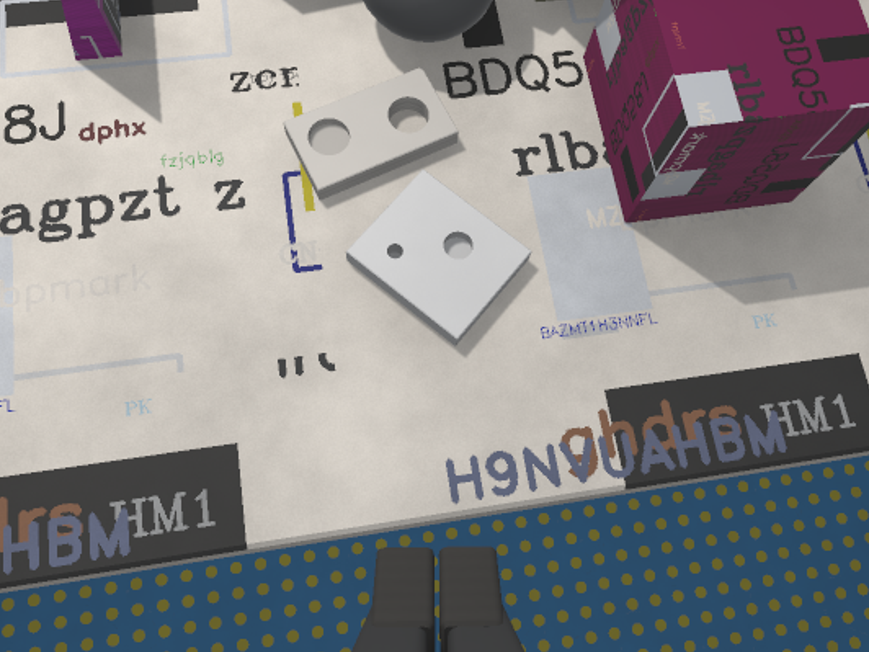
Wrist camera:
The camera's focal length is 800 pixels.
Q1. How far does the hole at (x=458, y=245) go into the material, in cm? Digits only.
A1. 0.6

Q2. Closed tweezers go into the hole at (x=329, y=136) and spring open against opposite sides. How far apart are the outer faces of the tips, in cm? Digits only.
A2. 1.9

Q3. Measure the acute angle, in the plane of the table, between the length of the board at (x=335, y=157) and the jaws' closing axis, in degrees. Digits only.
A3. 26

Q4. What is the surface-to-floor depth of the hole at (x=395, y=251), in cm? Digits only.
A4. 0.9

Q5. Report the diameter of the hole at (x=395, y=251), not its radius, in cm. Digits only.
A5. 0.7

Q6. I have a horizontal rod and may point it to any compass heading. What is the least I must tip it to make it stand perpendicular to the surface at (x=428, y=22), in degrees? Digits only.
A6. 2

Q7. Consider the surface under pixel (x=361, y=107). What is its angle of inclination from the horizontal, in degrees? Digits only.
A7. 0

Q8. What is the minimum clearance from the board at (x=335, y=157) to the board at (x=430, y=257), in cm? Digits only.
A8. 1.0

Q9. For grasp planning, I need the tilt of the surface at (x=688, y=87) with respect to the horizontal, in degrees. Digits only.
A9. 1

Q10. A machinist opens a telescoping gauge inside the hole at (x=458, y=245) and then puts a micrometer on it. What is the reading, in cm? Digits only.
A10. 1.3

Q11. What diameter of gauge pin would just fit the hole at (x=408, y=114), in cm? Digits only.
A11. 1.9

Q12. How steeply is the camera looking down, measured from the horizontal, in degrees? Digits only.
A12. 72

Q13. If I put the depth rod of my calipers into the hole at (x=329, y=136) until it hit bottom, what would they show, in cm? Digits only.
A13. 0.4

